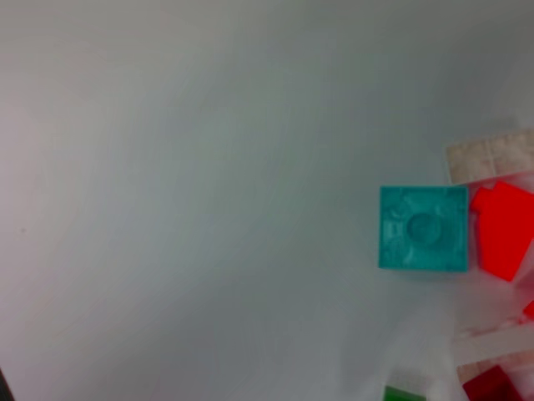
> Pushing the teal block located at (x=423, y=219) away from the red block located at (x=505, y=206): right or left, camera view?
left
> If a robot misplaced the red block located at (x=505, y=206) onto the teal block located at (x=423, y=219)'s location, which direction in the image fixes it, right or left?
right
